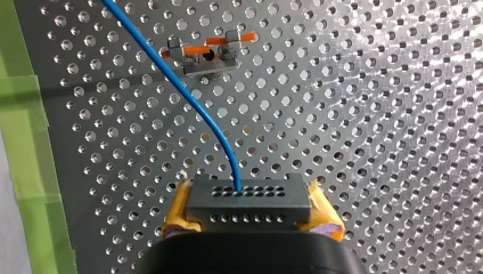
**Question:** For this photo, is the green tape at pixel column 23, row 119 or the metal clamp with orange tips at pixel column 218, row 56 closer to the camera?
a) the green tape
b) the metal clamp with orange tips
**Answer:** b)

